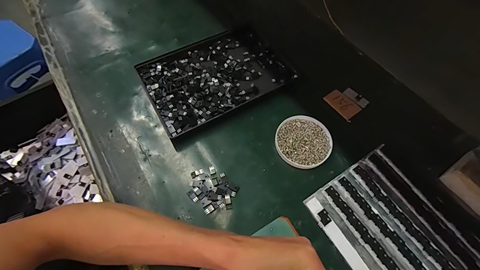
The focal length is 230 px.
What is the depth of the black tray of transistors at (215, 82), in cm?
48.3
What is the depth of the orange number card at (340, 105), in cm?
47.1
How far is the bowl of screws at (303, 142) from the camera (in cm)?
42.1
